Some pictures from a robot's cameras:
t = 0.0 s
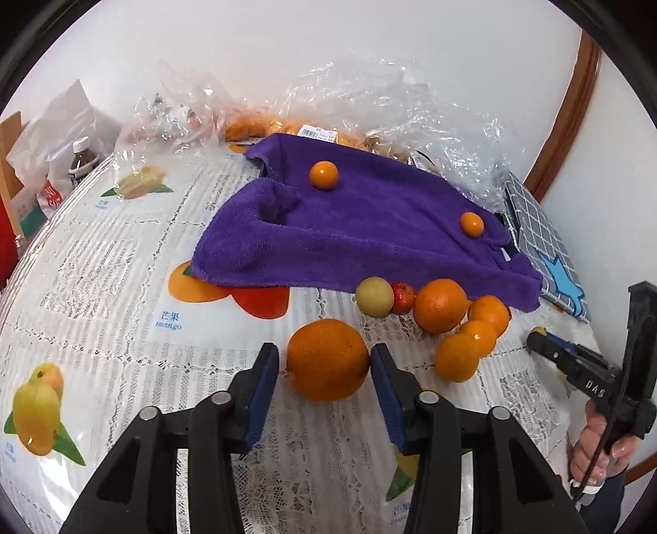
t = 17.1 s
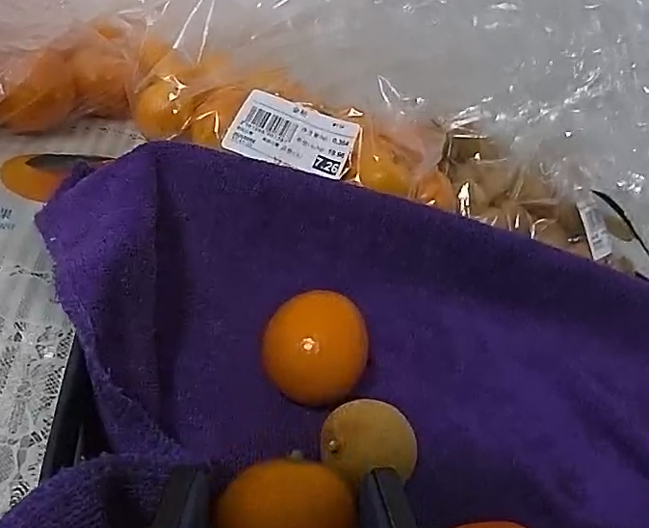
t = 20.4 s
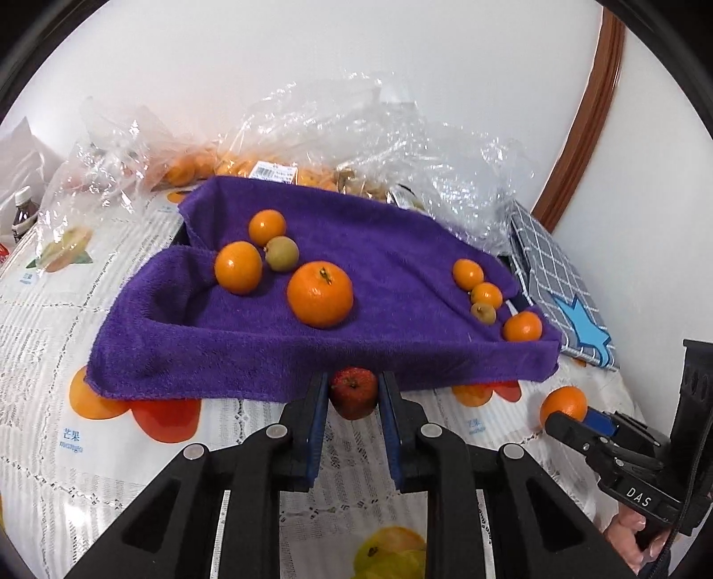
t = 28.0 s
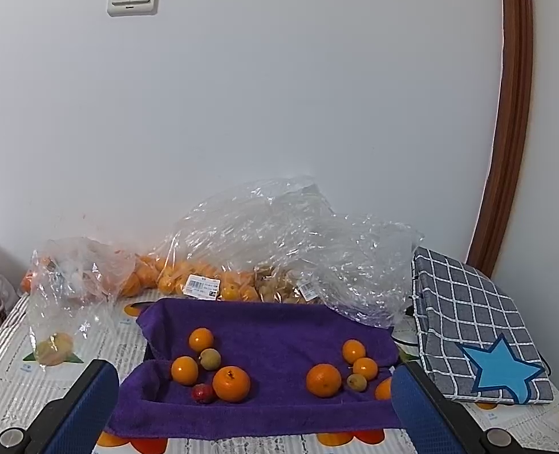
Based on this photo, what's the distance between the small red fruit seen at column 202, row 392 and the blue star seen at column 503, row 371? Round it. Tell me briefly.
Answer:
44 cm
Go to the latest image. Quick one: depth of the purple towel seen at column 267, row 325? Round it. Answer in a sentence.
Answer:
I'd say 51 cm.
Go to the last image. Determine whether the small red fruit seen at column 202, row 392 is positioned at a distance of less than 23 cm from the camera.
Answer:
no
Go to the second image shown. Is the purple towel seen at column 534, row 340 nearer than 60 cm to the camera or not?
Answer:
yes
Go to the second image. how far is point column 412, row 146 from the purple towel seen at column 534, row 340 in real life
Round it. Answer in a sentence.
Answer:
It's about 11 cm.
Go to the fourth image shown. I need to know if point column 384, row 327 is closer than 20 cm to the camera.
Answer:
no
